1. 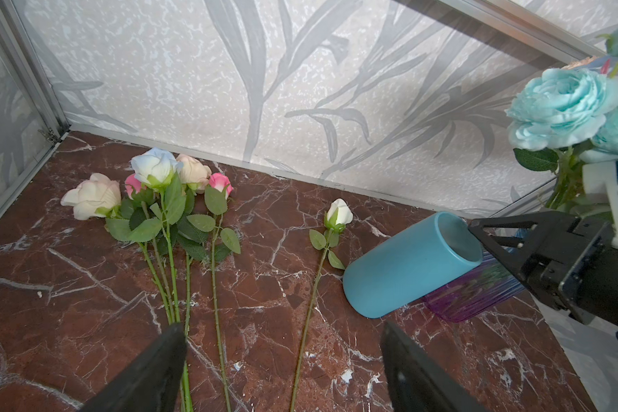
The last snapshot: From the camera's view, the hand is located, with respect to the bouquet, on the left.
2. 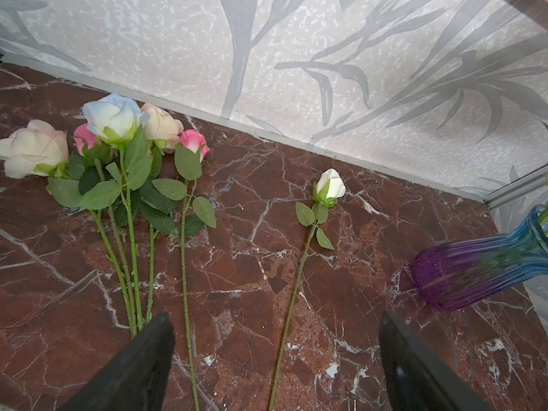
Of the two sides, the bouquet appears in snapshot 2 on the left.
